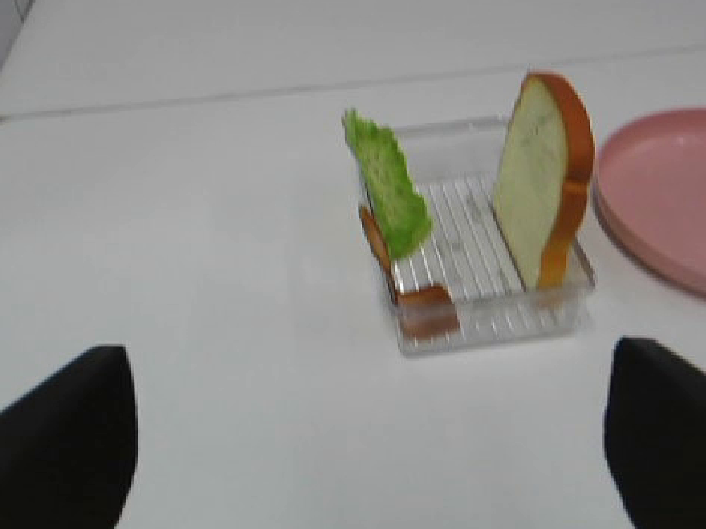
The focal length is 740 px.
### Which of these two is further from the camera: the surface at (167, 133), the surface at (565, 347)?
the surface at (167, 133)

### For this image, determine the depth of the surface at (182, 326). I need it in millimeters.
526 mm

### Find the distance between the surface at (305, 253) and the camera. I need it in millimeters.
571 mm

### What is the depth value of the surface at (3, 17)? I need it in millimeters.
817 mm

